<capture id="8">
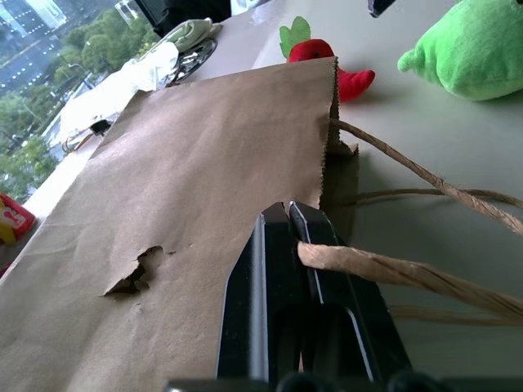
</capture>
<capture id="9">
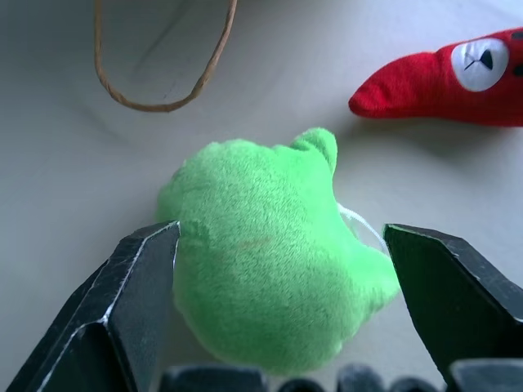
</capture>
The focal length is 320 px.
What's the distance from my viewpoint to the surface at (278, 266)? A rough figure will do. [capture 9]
4 inches
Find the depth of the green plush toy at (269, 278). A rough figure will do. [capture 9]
4 inches
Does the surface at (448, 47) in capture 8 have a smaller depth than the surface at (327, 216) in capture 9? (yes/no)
no
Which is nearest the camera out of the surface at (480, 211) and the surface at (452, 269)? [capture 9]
the surface at (452, 269)
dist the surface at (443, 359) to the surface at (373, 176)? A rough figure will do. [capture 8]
5 inches
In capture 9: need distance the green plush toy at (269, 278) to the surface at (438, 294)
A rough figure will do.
2 inches
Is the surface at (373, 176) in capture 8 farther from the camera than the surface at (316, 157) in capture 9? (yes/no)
yes
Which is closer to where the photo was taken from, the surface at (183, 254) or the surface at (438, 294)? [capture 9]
the surface at (438, 294)
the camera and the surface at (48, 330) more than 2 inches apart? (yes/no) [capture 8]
yes
